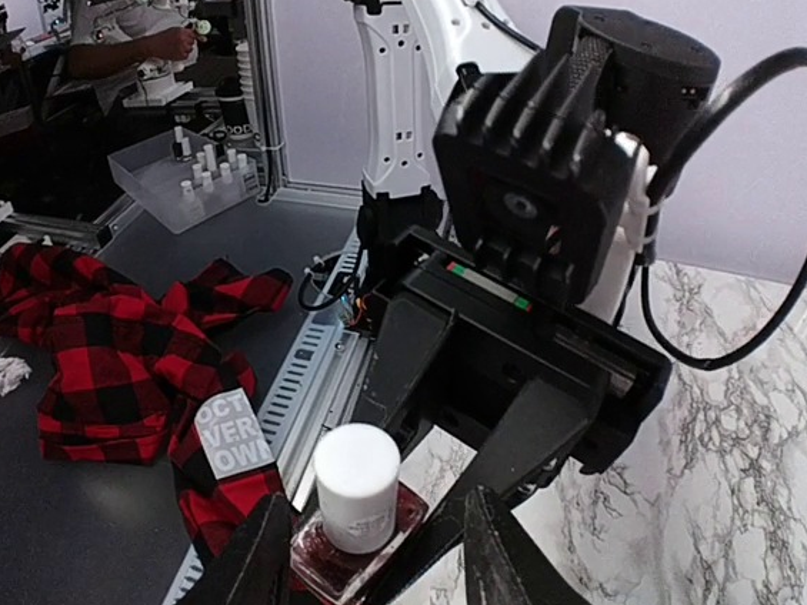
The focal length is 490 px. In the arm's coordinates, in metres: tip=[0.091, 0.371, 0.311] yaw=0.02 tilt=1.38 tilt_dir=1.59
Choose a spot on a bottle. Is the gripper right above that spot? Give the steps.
Bottle: pixel (370, 512)
Where the gripper would land: (377, 515)
Error right in the image ≈ -0.001 m
Error up in the image ≈ -0.005 m
Image right, in the arm's axes = (cos(yaw), sin(yaw)) = (cos(0.02), sin(0.02)) = (1.000, 0.020)
Image up, in the arm's axes = (-sin(yaw), cos(yaw)) = (-0.020, 1.000)
Move = error right × image right + error up × image up = -0.001 × (1.000, 0.020) + (-0.005) × (-0.020, 1.000) = (-0.001, -0.005) m
Goal = tip + move = (0.091, 0.371) + (-0.001, -0.005) = (0.090, 0.366) m
Distance to move = √((-0.001)² + (-0.005)²) = 0.005 m
Lined up (within 0.02 m)? 0.005 < 0.02, so yes
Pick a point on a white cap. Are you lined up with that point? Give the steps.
White cap: pixel (357, 458)
Where the gripper would land: (377, 515)
Error right in the image ≈ -0.003 m
Error up in the image ≈ 0.002 m
Image right, in the arm's axes = (cos(yaw), sin(yaw)) = (cos(0.02), sin(0.02)) = (1.000, 0.020)
Image up, in the arm's axes = (-sin(yaw), cos(yaw)) = (-0.020, 1.000)
Move = error right × image right + error up × image up = -0.003 × (1.000, 0.020) + 0.002 × (-0.020, 1.000) = (-0.003, 0.002) m
Goal = tip + move = (0.091, 0.371) + (-0.003, 0.002) = (0.088, 0.373) m
Distance to move = √((-0.003)² + 0.002²) = 0.004 m
Lined up (within 0.02 m)? 0.004 < 0.02, so yes
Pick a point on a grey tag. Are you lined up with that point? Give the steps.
Grey tag: pixel (236, 448)
Where the gripper would land: (377, 515)
Error right in the image ≈ -0.106 m
Error up in the image ≈ 0.161 m
Image right, in the arm's axes = (cos(yaw), sin(yaw)) = (cos(0.02), sin(0.02)) = (1.000, 0.020)
Image up, in the arm's axes = (-sin(yaw), cos(yaw)) = (-0.020, 1.000)
Move = error right × image right + error up × image up = -0.106 × (1.000, 0.020) + 0.161 × (-0.020, 1.000) = (-0.109, 0.159) m
Goal = tip + move = (0.091, 0.371) + (-0.109, 0.159) = (-0.018, 0.530) m
Distance to move = √((-0.109)² + 0.159²) = 0.193 m
Lined up (within 0.02 m)? 0.193 ≥ 0.02, so no
